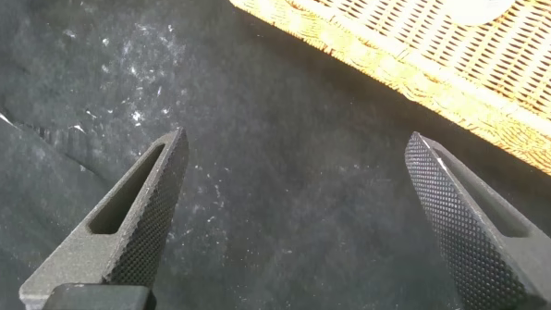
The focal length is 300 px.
Q1. In this picture, how far from the camera is pixel column 366, row 89?
A1. 27.4 centimeters

Q2. Tell me the distance from the viewpoint to pixel column 18, row 151.
A2. 32.4 centimeters

Q3. What is the depth value of pixel column 14, row 269?
A3. 31.1 centimeters

Q4. What's the z-distance of pixel column 205, row 89 from the camera?
A4. 29.8 centimeters

Q5. Does pixel column 250, row 211 lie beyond 10 centimeters of the camera? (yes/no)
A5. yes

Q6. Please report the distance between the lens and pixel column 64, row 90.
A6. 32.2 centimeters

Q7. Let me know the depth of pixel column 313, row 246.
A7. 27.0 centimeters

